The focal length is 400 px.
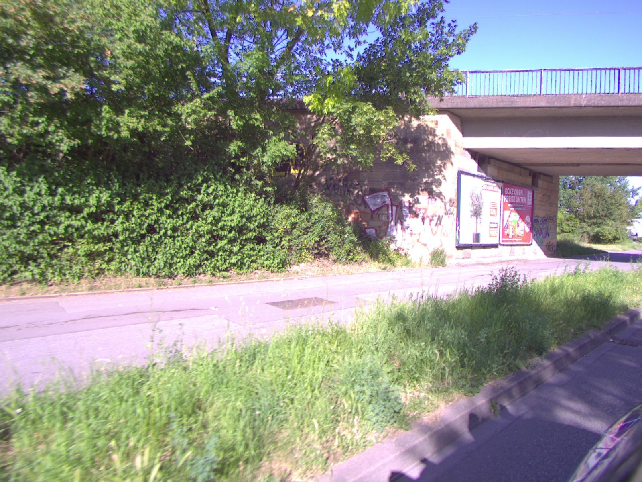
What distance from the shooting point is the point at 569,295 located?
26.3 ft

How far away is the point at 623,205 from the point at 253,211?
60738 mm

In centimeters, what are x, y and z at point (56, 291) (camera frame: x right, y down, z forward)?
(-464, 85, 672)

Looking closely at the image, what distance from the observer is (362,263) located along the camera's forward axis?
12656 mm

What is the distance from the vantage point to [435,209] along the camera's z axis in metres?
14.8

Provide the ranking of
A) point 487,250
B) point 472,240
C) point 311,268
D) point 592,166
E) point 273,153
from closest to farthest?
point 273,153
point 311,268
point 472,240
point 487,250
point 592,166

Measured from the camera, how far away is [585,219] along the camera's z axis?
2100 inches

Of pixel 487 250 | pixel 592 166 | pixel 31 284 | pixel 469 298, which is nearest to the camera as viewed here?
pixel 469 298

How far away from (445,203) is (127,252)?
11.0 metres

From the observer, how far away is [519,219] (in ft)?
62.8

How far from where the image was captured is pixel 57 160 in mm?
7360

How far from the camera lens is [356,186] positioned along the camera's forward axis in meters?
14.9

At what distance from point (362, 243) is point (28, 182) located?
984 centimetres

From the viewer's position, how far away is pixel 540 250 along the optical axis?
21.5 meters

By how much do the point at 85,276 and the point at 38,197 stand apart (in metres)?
1.59

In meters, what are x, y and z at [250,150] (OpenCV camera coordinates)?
(-1.68, -2.07, 9.39)

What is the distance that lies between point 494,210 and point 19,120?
16539 millimetres

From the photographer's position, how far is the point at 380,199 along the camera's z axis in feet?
48.7

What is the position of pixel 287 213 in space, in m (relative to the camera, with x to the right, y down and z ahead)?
(-0.93, -0.71, 10.69)

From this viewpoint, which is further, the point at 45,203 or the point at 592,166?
the point at 592,166

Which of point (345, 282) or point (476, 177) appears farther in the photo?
point (476, 177)

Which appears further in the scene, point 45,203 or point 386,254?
point 386,254

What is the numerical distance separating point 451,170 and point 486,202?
9.51 ft
